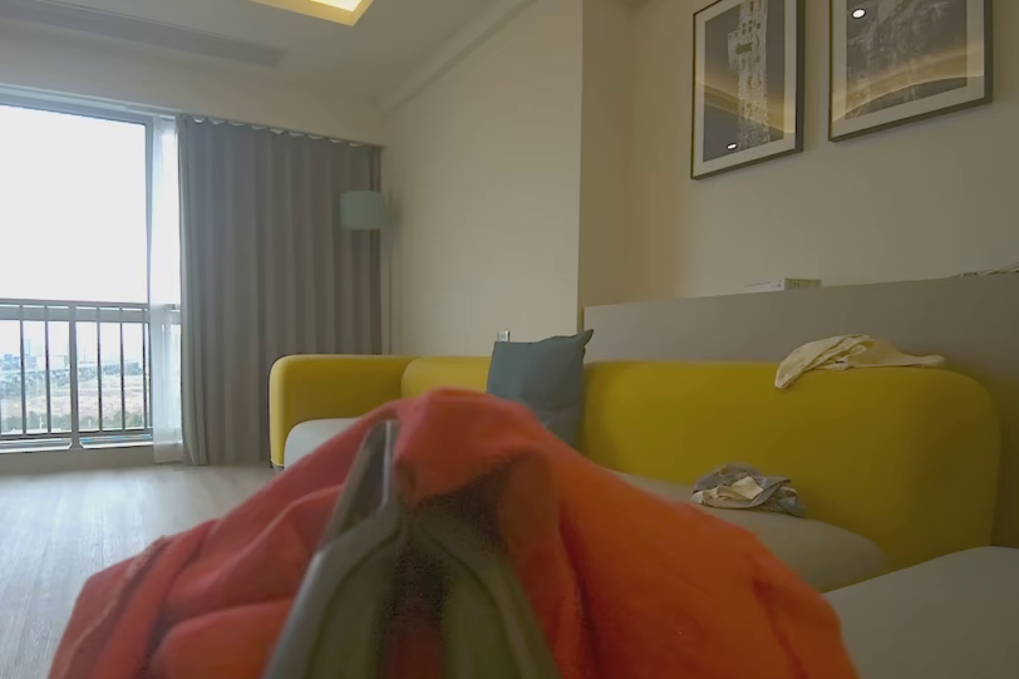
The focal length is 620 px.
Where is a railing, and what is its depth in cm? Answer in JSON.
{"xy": [50, 357], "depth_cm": 335.0}
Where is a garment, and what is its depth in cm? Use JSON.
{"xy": [853, 350], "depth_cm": 133.8}
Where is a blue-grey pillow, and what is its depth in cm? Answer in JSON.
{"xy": [536, 369], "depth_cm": 206.6}
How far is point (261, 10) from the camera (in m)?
3.046
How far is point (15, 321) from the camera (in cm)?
325.3
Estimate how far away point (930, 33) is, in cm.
156.4
